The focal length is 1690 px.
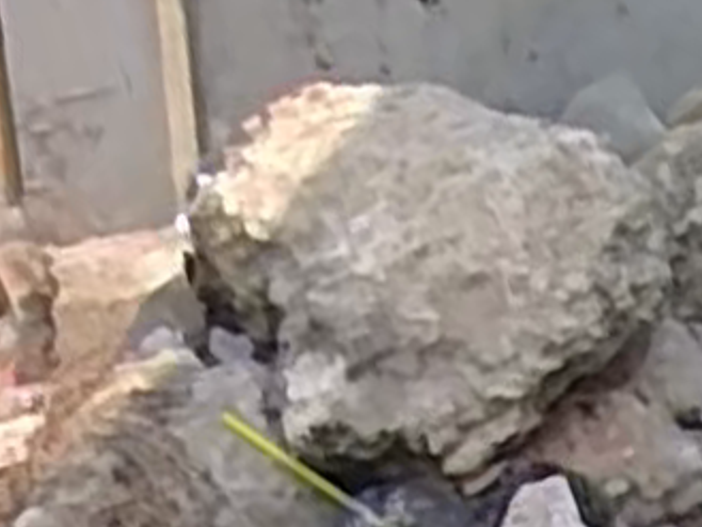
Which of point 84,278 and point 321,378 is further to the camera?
point 84,278

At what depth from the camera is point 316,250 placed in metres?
1.254

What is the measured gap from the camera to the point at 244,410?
123.6 cm

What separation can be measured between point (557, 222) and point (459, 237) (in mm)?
76

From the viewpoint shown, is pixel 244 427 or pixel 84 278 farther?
pixel 84 278

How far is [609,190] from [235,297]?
1.029 feet

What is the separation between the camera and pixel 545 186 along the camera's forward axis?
1.216 meters

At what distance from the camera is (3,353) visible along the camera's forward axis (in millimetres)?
1558

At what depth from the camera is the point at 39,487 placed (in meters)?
1.222

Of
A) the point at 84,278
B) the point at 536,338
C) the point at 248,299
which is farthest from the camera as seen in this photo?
the point at 84,278

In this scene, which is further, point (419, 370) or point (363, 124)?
point (363, 124)

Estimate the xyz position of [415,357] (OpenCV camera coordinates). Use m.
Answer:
(0.045, 0.065, 1.170)

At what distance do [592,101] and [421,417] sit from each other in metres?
0.414

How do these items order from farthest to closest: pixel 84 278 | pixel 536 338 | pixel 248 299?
pixel 84 278, pixel 248 299, pixel 536 338

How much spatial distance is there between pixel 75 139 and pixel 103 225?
3.42 inches

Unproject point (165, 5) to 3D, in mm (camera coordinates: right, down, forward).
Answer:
(-174, -242, 1596)

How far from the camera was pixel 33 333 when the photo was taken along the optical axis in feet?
5.154

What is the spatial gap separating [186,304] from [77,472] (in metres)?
0.236

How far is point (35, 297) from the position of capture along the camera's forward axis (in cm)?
157.5

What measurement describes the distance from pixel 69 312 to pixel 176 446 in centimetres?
30.2

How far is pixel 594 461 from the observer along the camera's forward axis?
1231 mm

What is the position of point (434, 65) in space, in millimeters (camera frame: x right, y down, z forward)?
(79, -187, 1597)

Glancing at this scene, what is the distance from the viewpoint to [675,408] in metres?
1.335
